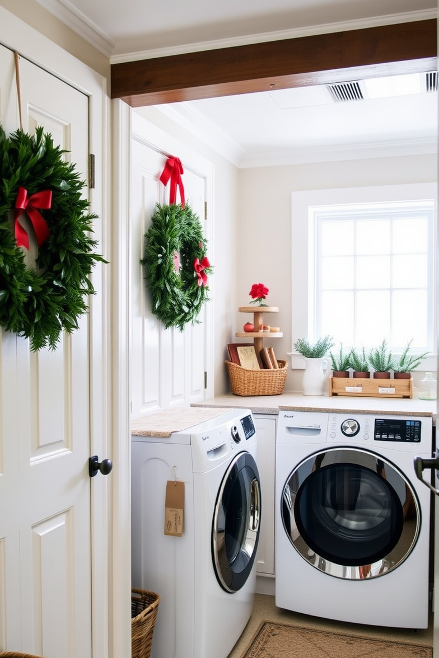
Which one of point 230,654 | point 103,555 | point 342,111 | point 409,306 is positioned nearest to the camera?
point 103,555

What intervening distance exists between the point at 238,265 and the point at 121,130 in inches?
77.5

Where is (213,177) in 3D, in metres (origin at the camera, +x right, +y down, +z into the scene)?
(-0.03, -0.83, 3.56)

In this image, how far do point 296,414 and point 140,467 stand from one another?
0.93 metres

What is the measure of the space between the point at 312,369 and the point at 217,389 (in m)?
0.55

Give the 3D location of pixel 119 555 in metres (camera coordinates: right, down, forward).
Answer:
(-0.33, 0.75, 2.09)

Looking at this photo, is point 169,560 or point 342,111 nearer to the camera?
point 169,560

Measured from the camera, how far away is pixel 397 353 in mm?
3739

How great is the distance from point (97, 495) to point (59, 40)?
4.44ft

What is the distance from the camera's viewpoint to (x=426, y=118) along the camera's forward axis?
3297mm

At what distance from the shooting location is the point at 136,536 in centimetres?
243

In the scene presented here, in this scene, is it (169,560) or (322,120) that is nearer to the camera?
(169,560)

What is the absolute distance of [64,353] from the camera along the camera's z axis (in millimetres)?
1843

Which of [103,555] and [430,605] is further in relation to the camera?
[430,605]

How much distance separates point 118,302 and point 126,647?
1.13 metres

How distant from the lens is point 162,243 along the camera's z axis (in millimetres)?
2777

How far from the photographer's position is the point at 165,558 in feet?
7.78

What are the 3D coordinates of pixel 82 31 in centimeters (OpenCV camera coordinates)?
(-41, -89, 197)

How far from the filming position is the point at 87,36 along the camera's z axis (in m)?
2.00

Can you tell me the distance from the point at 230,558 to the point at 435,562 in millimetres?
1214

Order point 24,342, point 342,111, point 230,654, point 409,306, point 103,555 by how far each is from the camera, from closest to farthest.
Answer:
point 24,342, point 103,555, point 230,654, point 342,111, point 409,306

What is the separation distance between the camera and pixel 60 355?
1822 mm

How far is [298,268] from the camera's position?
12.8ft
